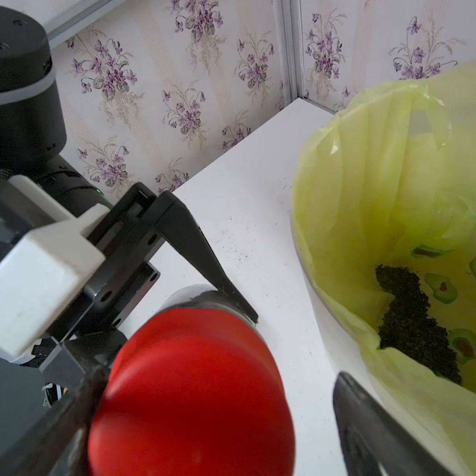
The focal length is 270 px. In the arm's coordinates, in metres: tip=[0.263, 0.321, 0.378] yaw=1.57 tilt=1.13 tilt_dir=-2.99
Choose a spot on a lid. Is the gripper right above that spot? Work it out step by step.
Lid: at (195, 391)
Spot straight below the gripper: (216, 387)
Gap right in the picture ≈ 0.000 m
Gap up in the picture ≈ -0.004 m
Picture right, in the arm's axes = (cos(yaw), sin(yaw)) = (cos(1.57), sin(1.57)) = (0.001, 1.000)
Picture up, in the arm's axes = (-sin(yaw), cos(yaw)) = (-1.000, 0.001)
Move = gap right × picture right + gap up × picture up = 0.000 × (0.001, 1.000) + (-0.004) × (-1.000, 0.001) = (0.004, 0.000) m
Goal = tip + move = (0.263, 0.321) + (0.004, 0.000) = (0.267, 0.321) m
Distance to move = √(0.004² + 0.000²) = 0.004 m
Lined up (within 0.02 m)? 0.004 < 0.02, so yes
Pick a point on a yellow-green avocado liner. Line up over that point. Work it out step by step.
Yellow-green avocado liner: at (411, 161)
Spot straight below the gripper: (216, 387)
Gap right in the picture ≈ 0.169 m
Gap up in the picture ≈ 0.211 m
Picture right, in the arm's axes = (cos(yaw), sin(yaw)) = (cos(1.57), sin(1.57)) = (0.001, 1.000)
Picture up, in the arm's axes = (-sin(yaw), cos(yaw)) = (-1.000, 0.001)
Move = gap right × picture right + gap up × picture up = 0.169 × (0.001, 1.000) + 0.211 × (-1.000, 0.001) = (-0.211, 0.169) m
Goal = tip + move = (0.263, 0.321) + (-0.211, 0.169) = (0.052, 0.490) m
Distance to move = √((-0.211)² + 0.169²) = 0.270 m
Already lined up (within 0.02 m)? 0.270 ≥ 0.02, so no
